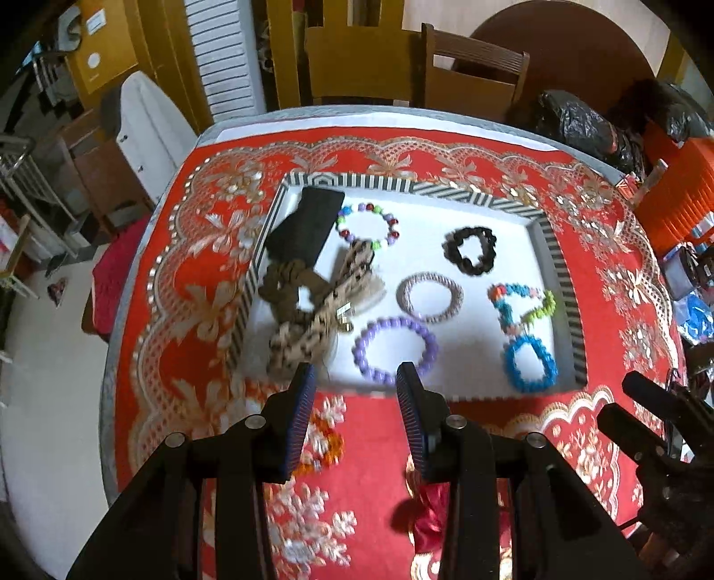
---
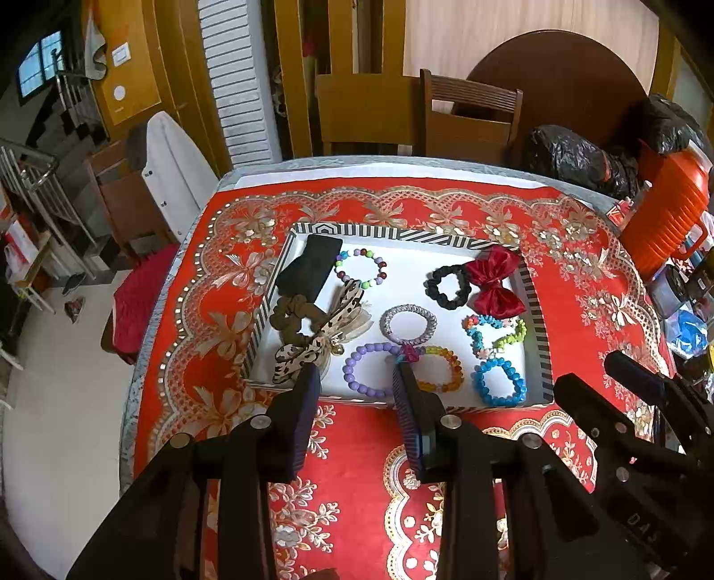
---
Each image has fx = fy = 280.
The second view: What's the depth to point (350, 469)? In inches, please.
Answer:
9.1 inches
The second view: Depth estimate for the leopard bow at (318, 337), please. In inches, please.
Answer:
11.4 inches
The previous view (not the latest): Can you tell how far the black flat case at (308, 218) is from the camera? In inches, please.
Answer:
10.1 inches
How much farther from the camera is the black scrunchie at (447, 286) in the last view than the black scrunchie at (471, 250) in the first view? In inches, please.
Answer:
2.3 inches
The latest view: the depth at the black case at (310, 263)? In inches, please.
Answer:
12.8 inches
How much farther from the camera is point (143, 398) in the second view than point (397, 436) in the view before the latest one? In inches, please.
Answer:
2.0 inches
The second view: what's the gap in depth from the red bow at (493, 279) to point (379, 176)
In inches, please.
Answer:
6.7 inches
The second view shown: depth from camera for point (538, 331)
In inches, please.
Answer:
11.1 inches
